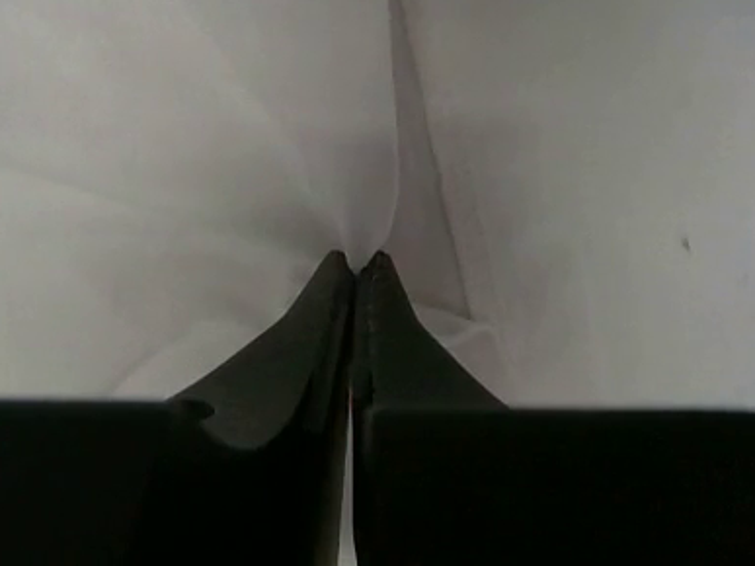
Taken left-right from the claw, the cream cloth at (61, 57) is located 58 mm left.
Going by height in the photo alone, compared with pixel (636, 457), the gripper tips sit higher.
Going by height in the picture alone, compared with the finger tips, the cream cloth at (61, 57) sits higher.
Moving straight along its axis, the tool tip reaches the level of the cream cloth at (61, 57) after 30 mm.
